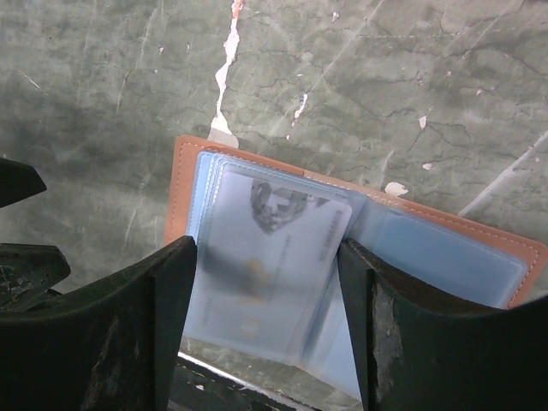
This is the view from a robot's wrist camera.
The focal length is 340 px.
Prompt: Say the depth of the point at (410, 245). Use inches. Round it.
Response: 5 in

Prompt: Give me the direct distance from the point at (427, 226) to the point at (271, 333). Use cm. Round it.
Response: 8 cm

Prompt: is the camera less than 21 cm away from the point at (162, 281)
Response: yes

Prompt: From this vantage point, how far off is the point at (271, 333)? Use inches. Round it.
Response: 6 in

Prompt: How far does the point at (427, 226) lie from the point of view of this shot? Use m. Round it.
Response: 0.14 m

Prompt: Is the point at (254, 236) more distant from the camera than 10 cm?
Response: yes

